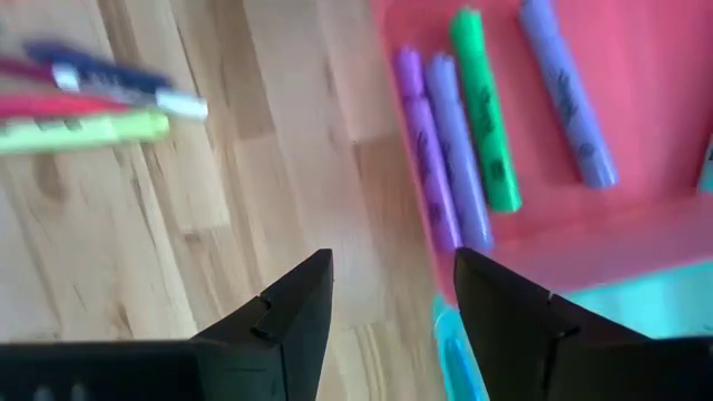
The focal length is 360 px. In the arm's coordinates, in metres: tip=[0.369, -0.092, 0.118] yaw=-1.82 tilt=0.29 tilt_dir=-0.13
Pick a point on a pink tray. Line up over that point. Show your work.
Pink tray: at (587, 237)
Going straight down, the gripper lands at: (387, 215)
Offset right in the picture ≈ 0.131 m
Offset up in the picture ≈ -0.015 m
Picture right, in the arm's axes = (cos(yaw), sin(yaw)) = (cos(-1.82), sin(-1.82)) = (-0.247, -0.969)
Picture up, in the arm's axes = (-sin(yaw), cos(yaw)) = (0.969, -0.247)
Move = offset right · picture right + offset up · picture up = 0.131 · (-0.247, -0.969) + (-0.015) · (0.969, -0.247) = (-0.047, -0.123) m
Goal = tip + move = (0.369, -0.092) + (-0.047, -0.123) = (0.322, -0.215) m
Length of the move = √((-0.047)² + (-0.123)²) = 0.132 m
Already lined up (within 0.02 m)? 0.132 ≥ 0.02, so no
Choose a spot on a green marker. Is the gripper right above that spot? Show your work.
Green marker: at (466, 26)
Going straight down, the gripper lands at: (387, 215)
Offset right in the picture ≈ 0.044 m
Offset up in the picture ≈ 0.111 m
Picture right, in the arm's axes = (cos(yaw), sin(yaw)) = (cos(-1.82), sin(-1.82)) = (-0.247, -0.969)
Picture up, in the arm's axes = (-sin(yaw), cos(yaw)) = (0.969, -0.247)
Move = offset right · picture right + offset up · picture up = 0.044 · (-0.247, -0.969) + 0.111 · (0.969, -0.247) = (0.097, -0.070) m
Goal = tip + move = (0.369, -0.092) + (0.097, -0.070) = (0.466, -0.162) m
Length of the move = √(0.097² + (-0.070)²) = 0.120 m
Lined up (within 0.02 m)? 0.120 ≥ 0.02, so no
